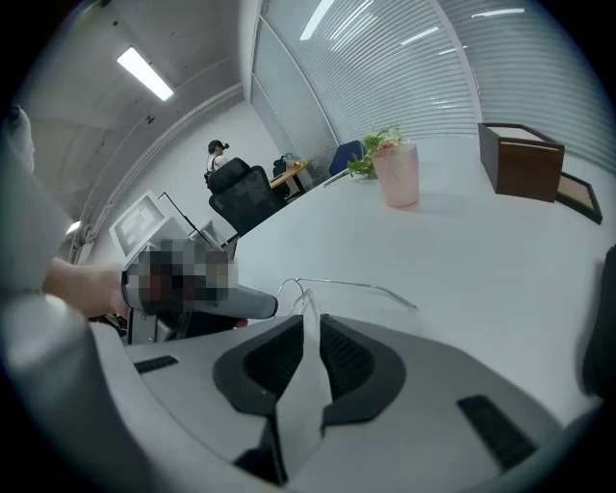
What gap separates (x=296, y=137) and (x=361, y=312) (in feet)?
7.009

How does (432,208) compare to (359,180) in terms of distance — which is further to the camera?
(359,180)

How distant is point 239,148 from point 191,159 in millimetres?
1043

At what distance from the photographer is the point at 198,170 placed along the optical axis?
2340 millimetres

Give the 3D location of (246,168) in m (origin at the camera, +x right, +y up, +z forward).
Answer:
(-0.497, 0.590, 0.997)

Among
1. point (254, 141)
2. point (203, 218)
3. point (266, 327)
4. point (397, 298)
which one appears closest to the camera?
point (266, 327)

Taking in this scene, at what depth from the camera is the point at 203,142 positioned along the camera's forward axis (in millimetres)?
2139

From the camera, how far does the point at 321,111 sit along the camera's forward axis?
3.161ft

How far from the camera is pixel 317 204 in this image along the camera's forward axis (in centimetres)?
42.9

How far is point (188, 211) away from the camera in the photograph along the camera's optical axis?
8.425 feet

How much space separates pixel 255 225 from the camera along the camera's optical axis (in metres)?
1.159

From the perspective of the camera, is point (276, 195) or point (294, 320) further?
point (276, 195)

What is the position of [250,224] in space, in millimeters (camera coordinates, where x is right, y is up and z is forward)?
(-499, 170, 1144)

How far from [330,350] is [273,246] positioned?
0.963ft

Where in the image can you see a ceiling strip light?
[144, 71]

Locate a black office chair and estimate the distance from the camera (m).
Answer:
(241,201), 1.057 m

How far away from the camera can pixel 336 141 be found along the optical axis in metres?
1.102

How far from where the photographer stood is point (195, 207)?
2597 mm

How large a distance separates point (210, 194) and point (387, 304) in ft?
11.401
